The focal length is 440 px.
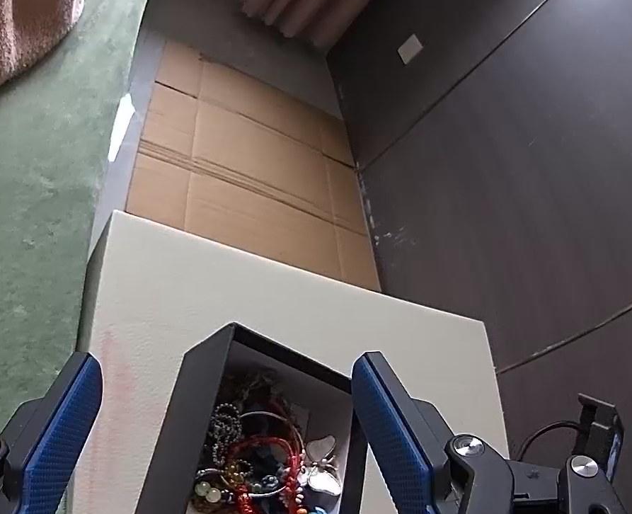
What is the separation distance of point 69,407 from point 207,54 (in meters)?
1.317

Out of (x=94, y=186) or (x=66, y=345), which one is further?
(x=94, y=186)

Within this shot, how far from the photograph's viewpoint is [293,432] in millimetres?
226

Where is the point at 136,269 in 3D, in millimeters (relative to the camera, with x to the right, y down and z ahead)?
(-110, 8, 251)

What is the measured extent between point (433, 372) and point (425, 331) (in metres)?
0.042

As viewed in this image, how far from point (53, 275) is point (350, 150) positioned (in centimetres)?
127.9

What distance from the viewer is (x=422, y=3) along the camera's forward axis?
4.122ft

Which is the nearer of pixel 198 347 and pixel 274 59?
pixel 198 347

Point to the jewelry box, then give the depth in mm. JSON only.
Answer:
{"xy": [165, 466], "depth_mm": 184}

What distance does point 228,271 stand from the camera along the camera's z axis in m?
0.299

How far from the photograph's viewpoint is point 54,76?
275 mm

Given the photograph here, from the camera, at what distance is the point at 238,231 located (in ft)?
3.041

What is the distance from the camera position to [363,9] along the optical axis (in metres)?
1.528

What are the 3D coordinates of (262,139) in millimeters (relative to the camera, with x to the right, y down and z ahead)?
(-139, -318, 1143)

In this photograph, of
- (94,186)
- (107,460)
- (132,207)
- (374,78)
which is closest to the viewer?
(107,460)

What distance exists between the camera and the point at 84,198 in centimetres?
25.2

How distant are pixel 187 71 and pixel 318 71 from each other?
2.115ft

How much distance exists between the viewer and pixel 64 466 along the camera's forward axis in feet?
0.248
